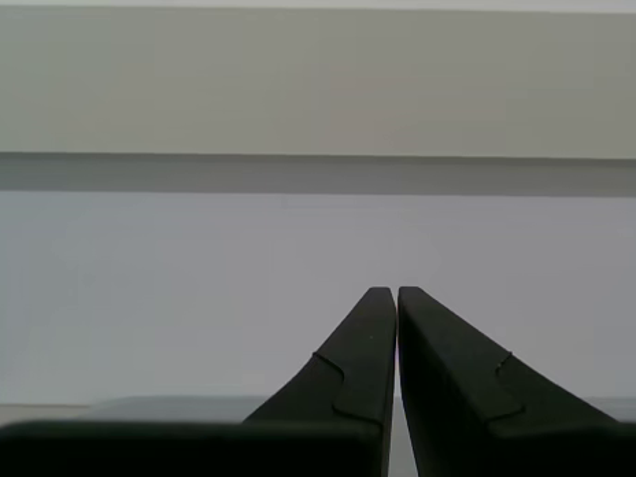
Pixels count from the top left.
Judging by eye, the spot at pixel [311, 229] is fifty-one centimetres from the camera.
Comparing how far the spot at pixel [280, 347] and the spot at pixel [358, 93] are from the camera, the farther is the spot at pixel [280, 347].
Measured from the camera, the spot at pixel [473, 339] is eight centimetres away.
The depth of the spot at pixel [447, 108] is forty-two centimetres.
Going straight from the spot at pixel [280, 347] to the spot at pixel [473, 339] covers forty-nine centimetres.
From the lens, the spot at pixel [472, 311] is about fifty-four centimetres away.
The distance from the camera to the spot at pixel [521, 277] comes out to fifty-two centimetres.
